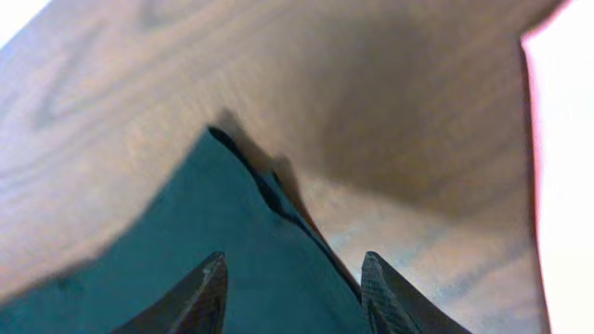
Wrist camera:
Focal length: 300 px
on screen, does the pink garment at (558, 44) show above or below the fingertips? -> above
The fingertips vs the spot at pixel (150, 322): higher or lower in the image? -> higher
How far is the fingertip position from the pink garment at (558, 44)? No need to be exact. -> 15 centimetres
